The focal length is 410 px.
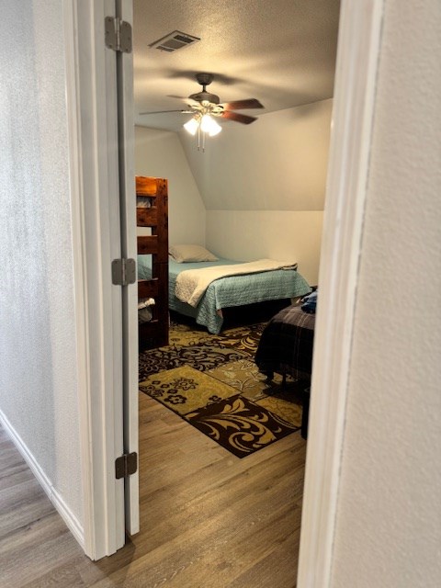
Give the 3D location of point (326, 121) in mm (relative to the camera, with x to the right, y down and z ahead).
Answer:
(1075, -1744, 4137)

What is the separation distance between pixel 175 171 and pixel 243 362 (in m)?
3.55

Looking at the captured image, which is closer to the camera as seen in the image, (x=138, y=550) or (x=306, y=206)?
(x=138, y=550)

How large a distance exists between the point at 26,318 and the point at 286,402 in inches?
72.1

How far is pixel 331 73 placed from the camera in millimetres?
3240

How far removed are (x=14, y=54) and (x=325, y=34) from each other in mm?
1855

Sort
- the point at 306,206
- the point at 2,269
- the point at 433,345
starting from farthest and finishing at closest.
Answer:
the point at 306,206, the point at 2,269, the point at 433,345

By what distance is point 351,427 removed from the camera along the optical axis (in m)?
0.66

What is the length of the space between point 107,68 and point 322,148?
3.60 meters

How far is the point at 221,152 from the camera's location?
5.48m

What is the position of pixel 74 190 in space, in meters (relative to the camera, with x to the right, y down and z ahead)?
(-0.46, -0.33, 1.30)

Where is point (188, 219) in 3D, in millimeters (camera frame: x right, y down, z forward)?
(-496, -1173, 6398)

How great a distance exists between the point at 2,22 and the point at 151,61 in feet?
4.80

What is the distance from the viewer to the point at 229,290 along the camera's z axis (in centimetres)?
446

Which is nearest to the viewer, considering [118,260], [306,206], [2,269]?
[118,260]

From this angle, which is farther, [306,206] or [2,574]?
[306,206]

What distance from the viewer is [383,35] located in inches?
21.7

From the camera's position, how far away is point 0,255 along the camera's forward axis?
218 centimetres

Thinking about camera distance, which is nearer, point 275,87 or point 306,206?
point 275,87

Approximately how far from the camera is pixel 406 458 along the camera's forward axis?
59 cm

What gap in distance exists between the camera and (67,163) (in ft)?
4.44

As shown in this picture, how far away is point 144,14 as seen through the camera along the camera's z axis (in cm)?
236

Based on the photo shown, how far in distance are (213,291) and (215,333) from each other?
463 millimetres
